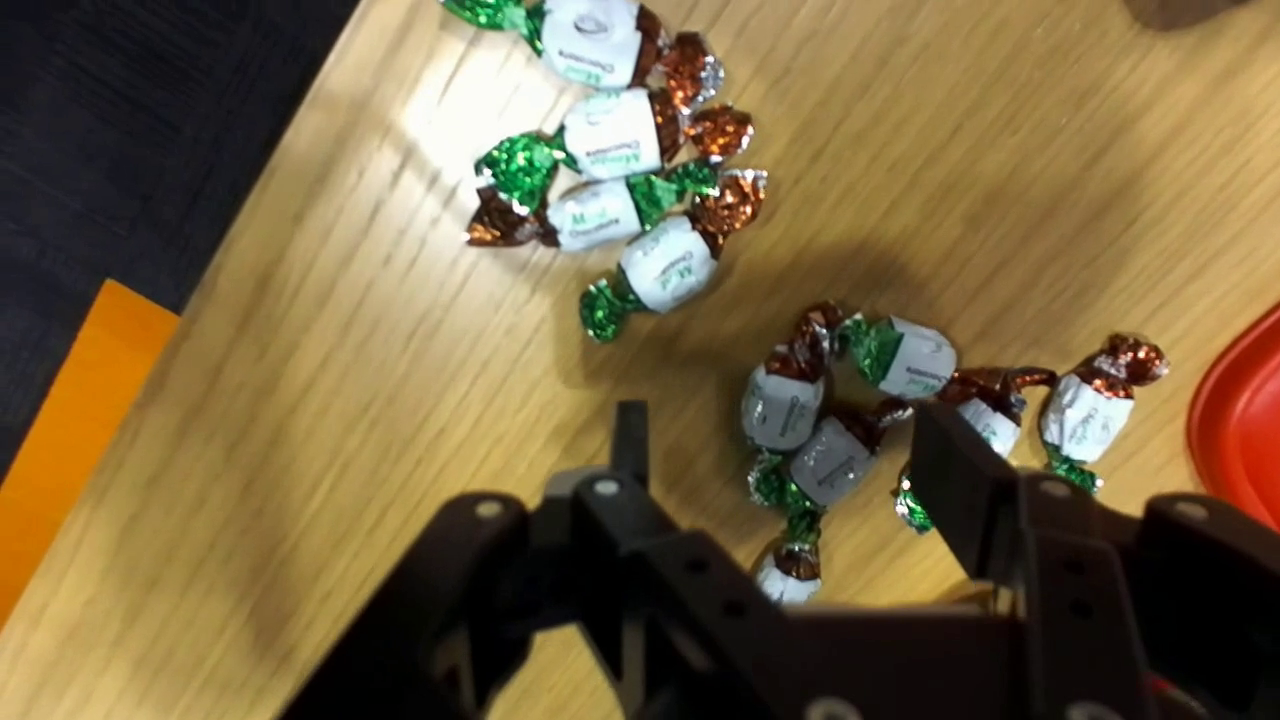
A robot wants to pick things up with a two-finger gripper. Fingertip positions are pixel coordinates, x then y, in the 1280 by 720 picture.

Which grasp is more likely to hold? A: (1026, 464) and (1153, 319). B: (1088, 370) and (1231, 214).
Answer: A

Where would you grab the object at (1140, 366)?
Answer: [[1025, 495], [1162, 289]]

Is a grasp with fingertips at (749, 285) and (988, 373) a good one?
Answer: No

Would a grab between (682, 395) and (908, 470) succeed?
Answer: Yes

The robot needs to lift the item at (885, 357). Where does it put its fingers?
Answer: [[698, 396], [891, 470]]

